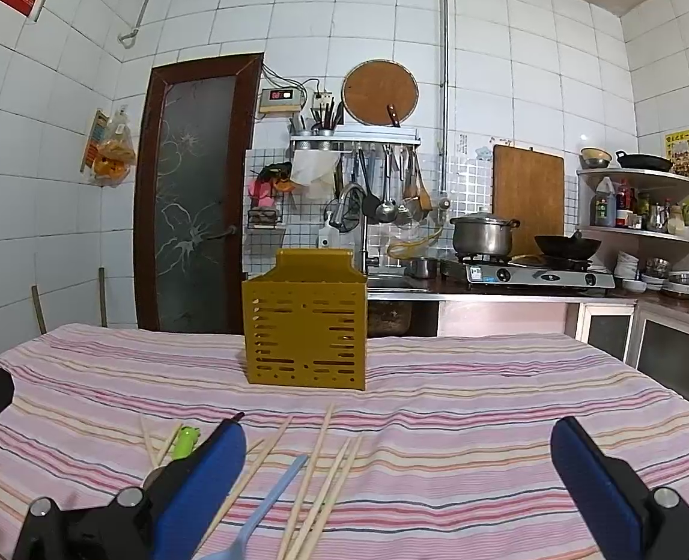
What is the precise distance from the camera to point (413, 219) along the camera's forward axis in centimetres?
168.2

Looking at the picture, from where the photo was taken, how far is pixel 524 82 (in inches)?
65.70

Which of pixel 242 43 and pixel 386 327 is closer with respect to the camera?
pixel 386 327

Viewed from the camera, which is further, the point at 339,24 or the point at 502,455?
the point at 339,24

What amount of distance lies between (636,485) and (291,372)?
42.1 cm

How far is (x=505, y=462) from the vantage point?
260 millimetres

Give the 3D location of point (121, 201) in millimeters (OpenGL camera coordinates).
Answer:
(-1215, 439, -1712)

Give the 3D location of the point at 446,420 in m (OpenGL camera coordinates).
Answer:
(0.101, -0.141, -0.343)

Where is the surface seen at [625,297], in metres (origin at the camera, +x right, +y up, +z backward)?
(1.176, -0.052, -1.233)

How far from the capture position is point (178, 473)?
0.249ft

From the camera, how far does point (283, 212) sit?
67.67 inches

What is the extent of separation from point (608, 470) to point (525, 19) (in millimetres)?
2453

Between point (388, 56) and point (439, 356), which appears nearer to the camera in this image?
point (439, 356)

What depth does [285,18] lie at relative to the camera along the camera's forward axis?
161.1cm

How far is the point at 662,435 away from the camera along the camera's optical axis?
23.9cm

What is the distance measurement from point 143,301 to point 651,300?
248.6cm

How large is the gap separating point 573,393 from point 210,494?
0.430m

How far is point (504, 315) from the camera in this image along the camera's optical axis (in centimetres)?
125.7

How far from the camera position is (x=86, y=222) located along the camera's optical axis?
1581 mm

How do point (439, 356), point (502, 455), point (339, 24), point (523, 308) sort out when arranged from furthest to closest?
point (339, 24), point (523, 308), point (439, 356), point (502, 455)

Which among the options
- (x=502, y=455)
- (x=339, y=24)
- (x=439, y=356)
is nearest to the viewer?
(x=502, y=455)

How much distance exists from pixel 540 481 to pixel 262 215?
1.567 meters

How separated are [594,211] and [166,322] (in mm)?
2375
